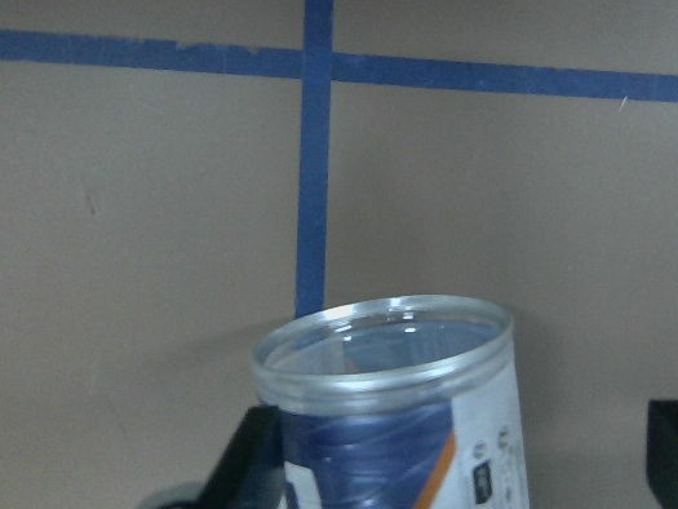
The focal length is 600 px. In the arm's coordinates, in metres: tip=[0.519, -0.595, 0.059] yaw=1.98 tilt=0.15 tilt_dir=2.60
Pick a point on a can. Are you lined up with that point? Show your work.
Can: pixel (394, 393)
Where the gripper would land: (454, 405)
Offset right in the picture ~ -0.017 m
Offset up in the picture ~ 0.006 m
Picture right, in the arm's axes = (cos(yaw), sin(yaw)) = (cos(1.98), sin(1.98)) = (-0.398, 0.917)
Picture up, in the arm's axes = (-sin(yaw), cos(yaw)) = (-0.917, -0.398)
Move = offset right * picture right + offset up * picture up = -0.017 * (-0.398, 0.917) + 0.006 * (-0.917, -0.398) = (0.001, -0.018) m
Goal = tip + move = (0.519, -0.595) + (0.001, -0.018) = (0.520, -0.613) m
Distance to move = sqrt(0.001**2 + (-0.018)**2) = 0.018 m
Lined up (within 0.02 m)? 0.018 < 0.02, so yes
